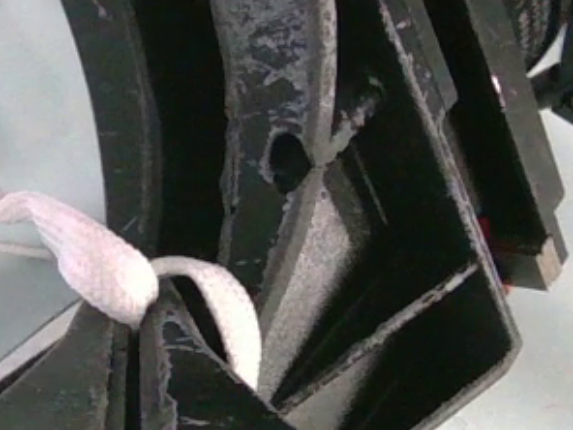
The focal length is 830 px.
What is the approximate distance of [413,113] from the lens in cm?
13.8

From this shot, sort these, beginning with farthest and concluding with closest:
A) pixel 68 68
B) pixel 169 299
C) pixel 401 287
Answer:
pixel 68 68, pixel 401 287, pixel 169 299

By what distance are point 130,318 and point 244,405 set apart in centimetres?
3.3

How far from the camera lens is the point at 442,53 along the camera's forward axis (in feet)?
0.487

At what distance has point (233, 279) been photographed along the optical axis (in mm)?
132

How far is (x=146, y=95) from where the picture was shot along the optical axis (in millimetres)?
156

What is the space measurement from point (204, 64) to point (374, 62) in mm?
41

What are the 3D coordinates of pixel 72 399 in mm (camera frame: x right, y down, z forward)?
(-23, 20, 87)

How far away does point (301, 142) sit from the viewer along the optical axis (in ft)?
0.434

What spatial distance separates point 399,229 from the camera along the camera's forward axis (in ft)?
0.511

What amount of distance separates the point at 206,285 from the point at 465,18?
62 millimetres

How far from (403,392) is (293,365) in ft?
0.090

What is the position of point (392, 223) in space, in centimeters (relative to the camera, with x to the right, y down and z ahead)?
(1.8, 0.2, 15.6)

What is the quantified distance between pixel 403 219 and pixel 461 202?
1.1cm

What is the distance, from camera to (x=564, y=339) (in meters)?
0.372

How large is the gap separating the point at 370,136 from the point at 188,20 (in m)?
0.043

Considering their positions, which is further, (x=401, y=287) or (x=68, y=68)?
(x=68, y=68)

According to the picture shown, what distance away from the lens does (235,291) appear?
0.425 feet

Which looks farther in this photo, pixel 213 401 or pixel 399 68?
pixel 399 68

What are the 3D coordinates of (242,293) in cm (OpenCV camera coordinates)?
(-0.7, 1.2, 13.1)

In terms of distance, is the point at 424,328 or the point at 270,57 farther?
the point at 424,328

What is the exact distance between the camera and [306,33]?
12.7 centimetres

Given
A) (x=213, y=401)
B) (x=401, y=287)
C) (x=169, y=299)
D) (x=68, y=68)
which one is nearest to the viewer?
(x=213, y=401)
